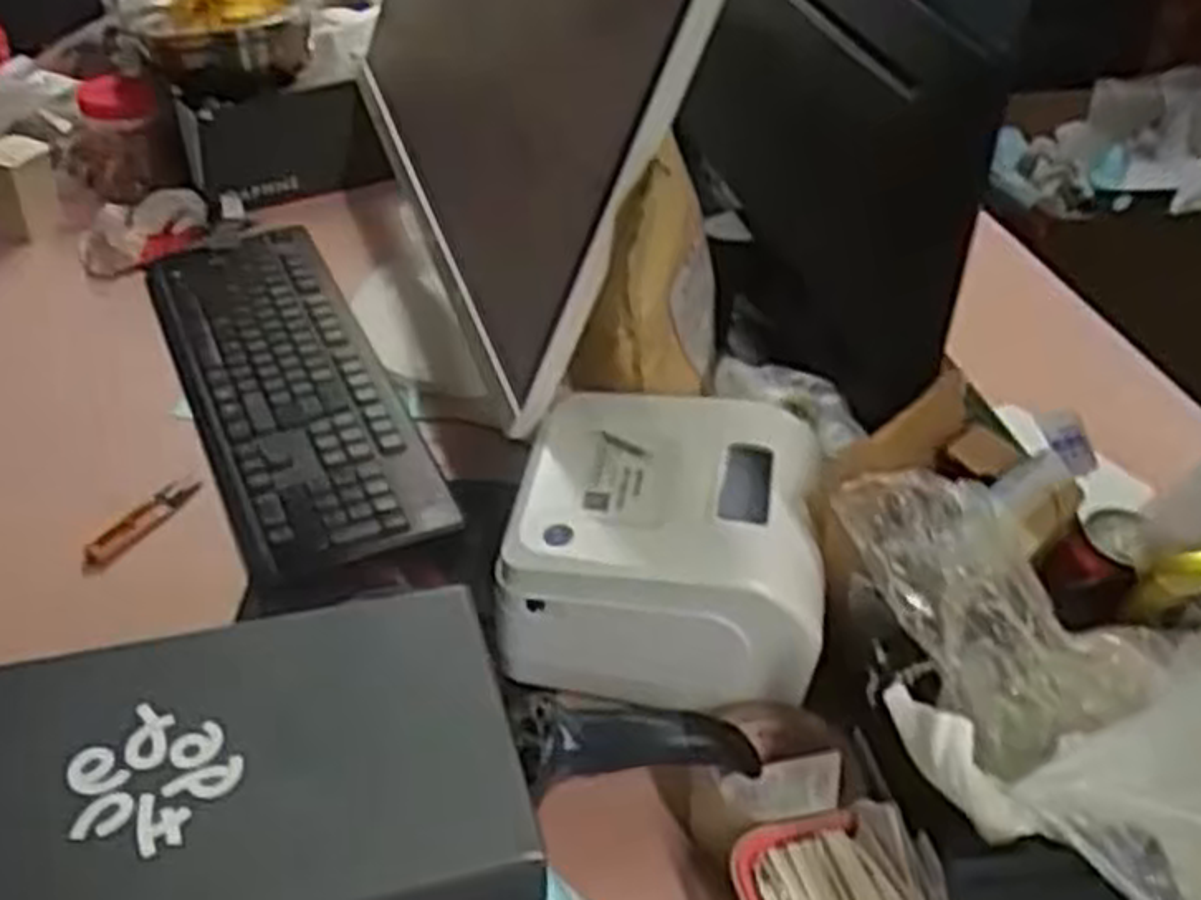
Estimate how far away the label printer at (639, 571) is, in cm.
79.0
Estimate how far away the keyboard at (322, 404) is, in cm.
100.1
